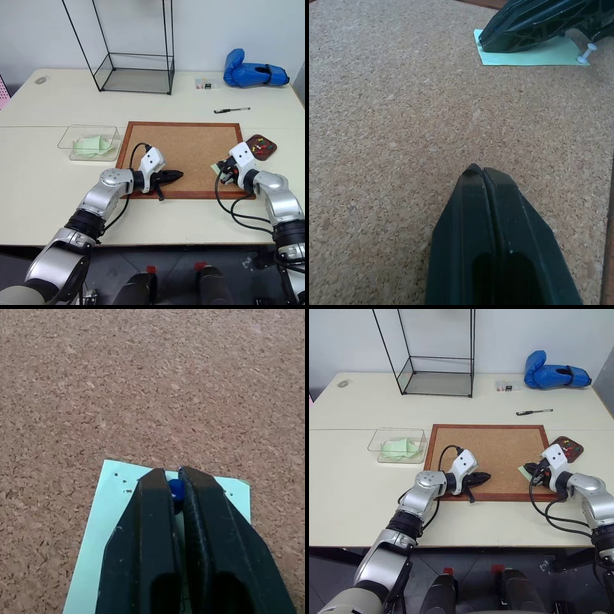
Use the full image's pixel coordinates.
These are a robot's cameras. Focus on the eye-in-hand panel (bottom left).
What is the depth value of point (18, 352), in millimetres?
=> 136 mm
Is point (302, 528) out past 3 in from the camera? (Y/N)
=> Y
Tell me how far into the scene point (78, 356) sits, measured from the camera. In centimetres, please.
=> 13.7 cm
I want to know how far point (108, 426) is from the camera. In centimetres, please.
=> 11.7 cm
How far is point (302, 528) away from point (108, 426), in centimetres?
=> 7.4 cm
